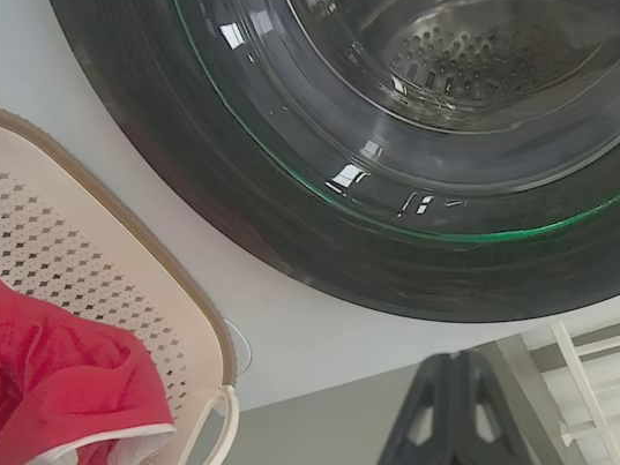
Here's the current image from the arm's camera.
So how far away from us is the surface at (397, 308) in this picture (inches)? 17 inches.
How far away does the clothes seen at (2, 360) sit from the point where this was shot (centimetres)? 41 centimetres.
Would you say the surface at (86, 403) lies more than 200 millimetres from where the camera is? Yep.
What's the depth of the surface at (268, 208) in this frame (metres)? 0.44 metres.
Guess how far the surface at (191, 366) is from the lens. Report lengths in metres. 0.55 metres.
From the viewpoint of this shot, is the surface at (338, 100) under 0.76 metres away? Yep.
